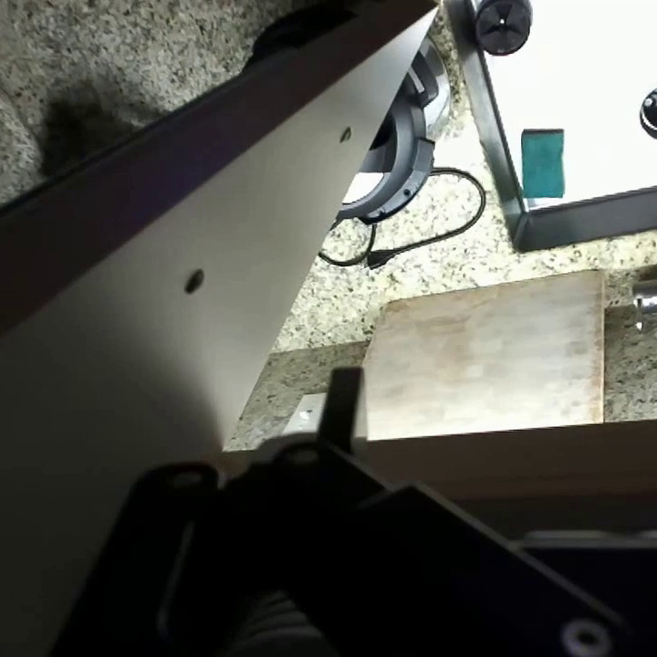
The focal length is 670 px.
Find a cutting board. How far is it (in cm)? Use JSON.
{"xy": [484, 359], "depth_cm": 98.5}
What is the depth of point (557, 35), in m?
1.028
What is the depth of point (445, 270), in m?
1.125
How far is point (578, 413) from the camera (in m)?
0.839
